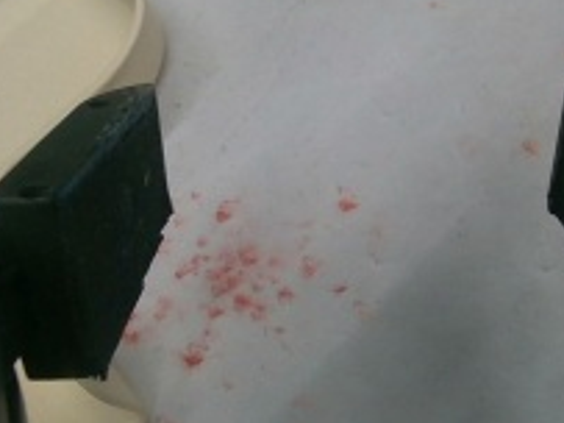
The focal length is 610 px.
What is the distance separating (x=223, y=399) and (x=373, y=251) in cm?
4.7

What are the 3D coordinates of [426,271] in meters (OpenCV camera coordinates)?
(0.033, 0.013, 0.135)

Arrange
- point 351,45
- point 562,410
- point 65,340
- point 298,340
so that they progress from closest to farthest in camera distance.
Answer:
point 65,340, point 562,410, point 298,340, point 351,45

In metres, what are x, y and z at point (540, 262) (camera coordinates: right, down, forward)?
(0.056, 0.011, 0.128)

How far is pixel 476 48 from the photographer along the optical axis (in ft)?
0.508

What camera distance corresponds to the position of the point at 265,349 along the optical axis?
0.140 m

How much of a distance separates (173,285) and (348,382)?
0.051 m

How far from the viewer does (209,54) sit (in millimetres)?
185

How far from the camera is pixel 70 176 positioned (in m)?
0.078

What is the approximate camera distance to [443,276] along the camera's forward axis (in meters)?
0.133

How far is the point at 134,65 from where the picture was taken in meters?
0.172

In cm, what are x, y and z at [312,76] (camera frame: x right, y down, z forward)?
(0.9, -3.8, 16.8)

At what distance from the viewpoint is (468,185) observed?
0.140 meters

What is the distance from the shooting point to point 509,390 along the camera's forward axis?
120 millimetres

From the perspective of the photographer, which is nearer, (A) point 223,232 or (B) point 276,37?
(A) point 223,232

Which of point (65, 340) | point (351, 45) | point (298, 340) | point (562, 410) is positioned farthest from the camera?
point (351, 45)

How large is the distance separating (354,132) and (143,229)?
0.074 m

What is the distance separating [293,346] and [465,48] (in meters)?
0.089

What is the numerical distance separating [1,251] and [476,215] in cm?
9.9

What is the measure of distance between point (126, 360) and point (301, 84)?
0.085 m

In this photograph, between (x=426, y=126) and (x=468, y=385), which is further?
(x=426, y=126)

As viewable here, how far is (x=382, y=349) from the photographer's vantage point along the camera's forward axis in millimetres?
131

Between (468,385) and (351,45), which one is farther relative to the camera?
(351,45)
